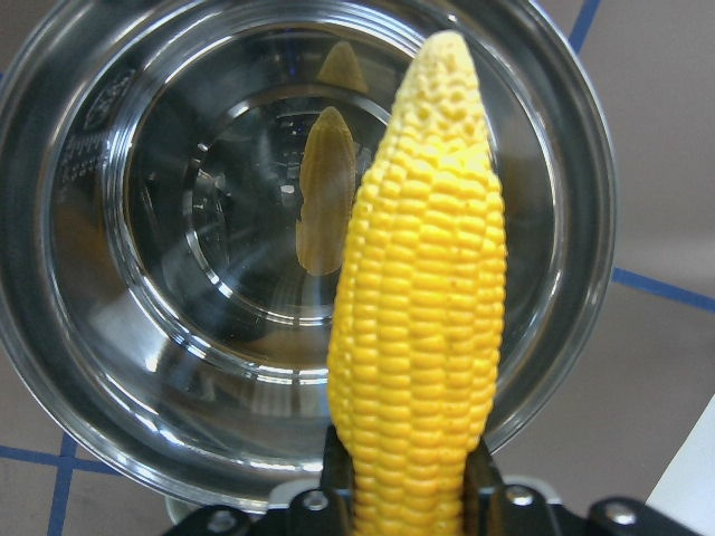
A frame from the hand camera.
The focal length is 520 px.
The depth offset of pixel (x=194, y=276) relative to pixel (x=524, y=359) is 5.1 cm.
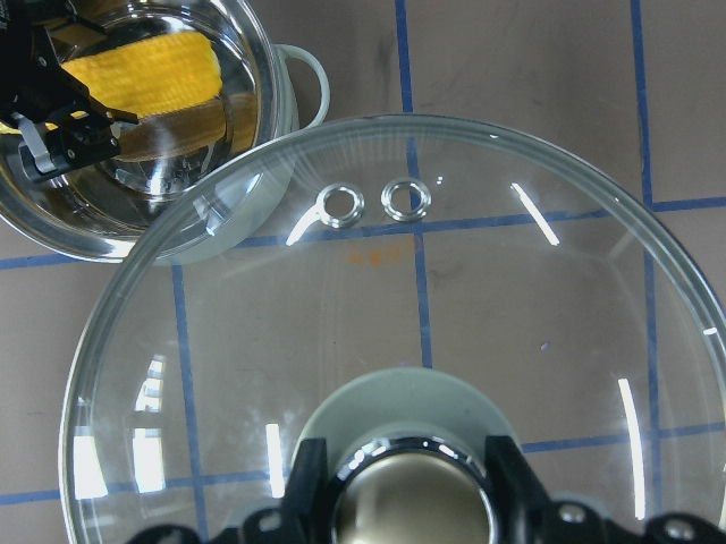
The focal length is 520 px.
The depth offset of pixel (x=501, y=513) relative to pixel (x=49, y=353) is -38.1 cm.
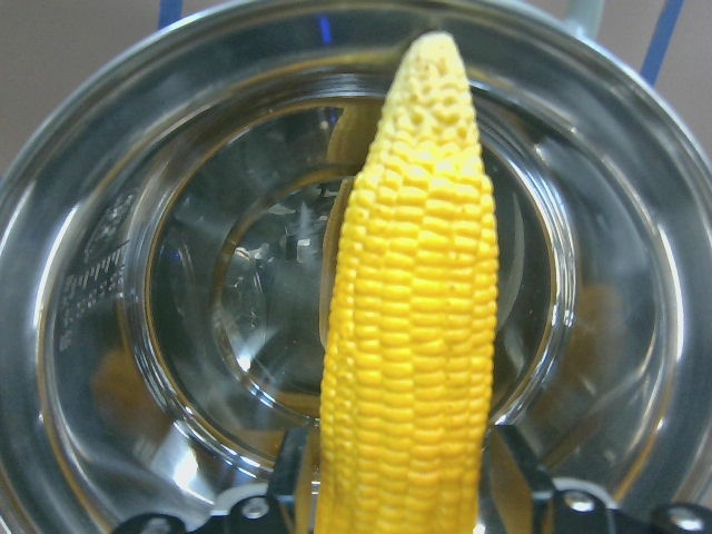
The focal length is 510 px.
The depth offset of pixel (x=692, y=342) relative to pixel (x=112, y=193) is 2.4 cm.
